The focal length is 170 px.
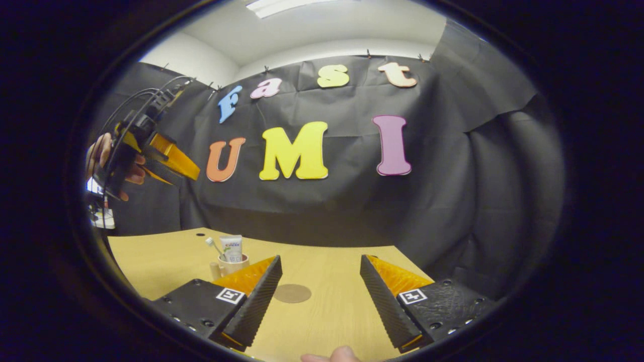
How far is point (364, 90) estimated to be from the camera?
29.09 inches

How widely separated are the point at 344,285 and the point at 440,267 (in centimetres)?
55.0

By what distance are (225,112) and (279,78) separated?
0.529 metres

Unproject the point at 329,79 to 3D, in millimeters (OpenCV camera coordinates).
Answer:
(37, -750, 799)

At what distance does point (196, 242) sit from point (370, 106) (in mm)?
1155

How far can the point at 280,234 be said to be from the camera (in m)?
0.747

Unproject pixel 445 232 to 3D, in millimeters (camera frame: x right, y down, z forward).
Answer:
(542, 233, 542)

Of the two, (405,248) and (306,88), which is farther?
(306,88)

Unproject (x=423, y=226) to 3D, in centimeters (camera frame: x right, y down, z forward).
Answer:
(43.8, 19.8, 58.8)

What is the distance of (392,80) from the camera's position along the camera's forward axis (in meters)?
0.683

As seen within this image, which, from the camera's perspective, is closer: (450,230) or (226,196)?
(450,230)

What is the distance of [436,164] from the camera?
58.7 centimetres

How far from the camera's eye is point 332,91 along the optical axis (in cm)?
79.1

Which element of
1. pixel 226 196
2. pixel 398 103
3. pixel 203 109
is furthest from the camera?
pixel 203 109

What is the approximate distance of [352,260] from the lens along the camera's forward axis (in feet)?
1.778

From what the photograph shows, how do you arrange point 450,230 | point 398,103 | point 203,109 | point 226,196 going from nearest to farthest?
point 450,230 < point 398,103 < point 226,196 < point 203,109

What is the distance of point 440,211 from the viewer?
56.2 centimetres

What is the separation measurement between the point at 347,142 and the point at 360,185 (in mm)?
231

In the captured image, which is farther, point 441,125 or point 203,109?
point 203,109

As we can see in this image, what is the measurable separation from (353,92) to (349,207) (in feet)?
2.322

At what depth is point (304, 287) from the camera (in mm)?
352

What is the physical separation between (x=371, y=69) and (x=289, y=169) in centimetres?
89.0

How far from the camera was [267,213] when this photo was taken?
75.5 centimetres
